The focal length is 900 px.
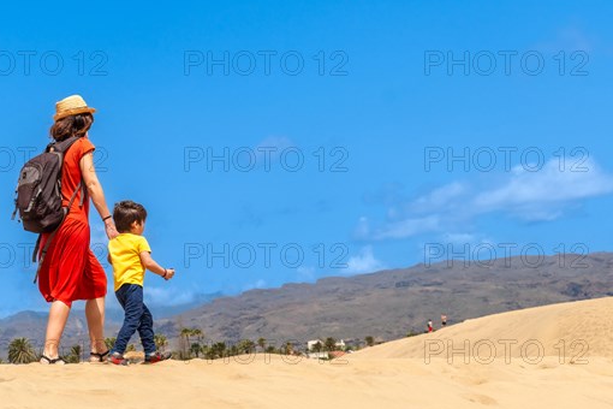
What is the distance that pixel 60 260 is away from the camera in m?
8.39

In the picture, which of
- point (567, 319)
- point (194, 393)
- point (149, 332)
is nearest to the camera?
point (194, 393)

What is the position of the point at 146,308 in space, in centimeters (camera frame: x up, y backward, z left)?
(-102, -879, 157)

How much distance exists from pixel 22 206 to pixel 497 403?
4.91 m

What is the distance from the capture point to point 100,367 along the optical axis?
794cm

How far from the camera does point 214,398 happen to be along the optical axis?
728 centimetres

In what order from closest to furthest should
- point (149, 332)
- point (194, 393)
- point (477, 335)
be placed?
1. point (194, 393)
2. point (149, 332)
3. point (477, 335)

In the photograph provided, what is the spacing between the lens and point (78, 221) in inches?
334

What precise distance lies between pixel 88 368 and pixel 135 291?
1.00 m

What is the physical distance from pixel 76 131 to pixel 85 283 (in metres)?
1.49

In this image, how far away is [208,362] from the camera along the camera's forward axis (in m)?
8.99

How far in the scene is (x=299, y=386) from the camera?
8163 millimetres

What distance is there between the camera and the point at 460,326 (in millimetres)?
36134

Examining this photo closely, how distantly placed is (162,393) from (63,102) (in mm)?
3195

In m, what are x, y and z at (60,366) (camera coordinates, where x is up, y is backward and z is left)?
(-1.42, -7.92, 2.16)

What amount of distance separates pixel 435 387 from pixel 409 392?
1.59 feet

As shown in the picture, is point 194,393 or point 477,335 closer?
point 194,393

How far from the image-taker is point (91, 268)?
28.4ft

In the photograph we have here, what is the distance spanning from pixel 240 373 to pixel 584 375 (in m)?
5.13

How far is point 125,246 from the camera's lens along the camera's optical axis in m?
8.58

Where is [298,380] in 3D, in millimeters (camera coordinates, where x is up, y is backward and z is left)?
(-1643, -8413, 73)

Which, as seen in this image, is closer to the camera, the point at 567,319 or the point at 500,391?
the point at 500,391

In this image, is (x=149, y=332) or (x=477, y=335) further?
(x=477, y=335)
